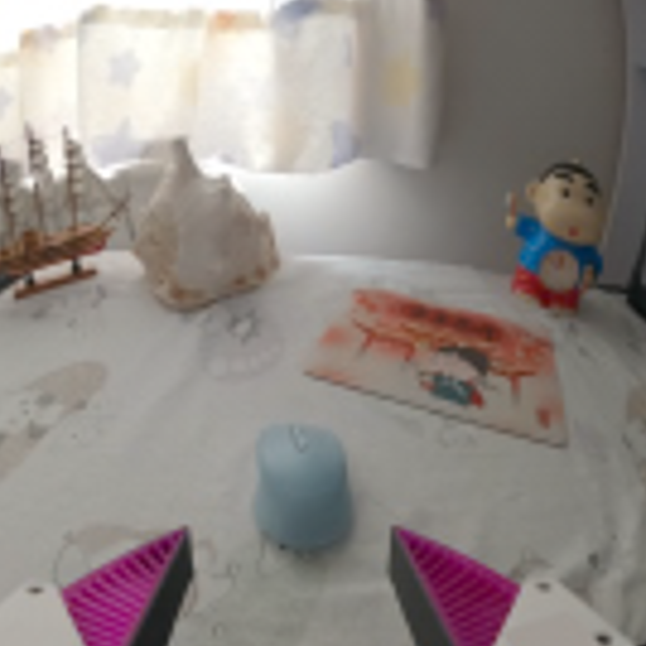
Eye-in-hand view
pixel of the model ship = (55,204)
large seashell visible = Y
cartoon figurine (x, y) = (566,238)
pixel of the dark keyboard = dark keyboard not visible
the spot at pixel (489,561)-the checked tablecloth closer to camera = no checked tablecloth in view
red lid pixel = no red lid visible
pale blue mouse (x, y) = (301,484)
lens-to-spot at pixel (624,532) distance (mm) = 243
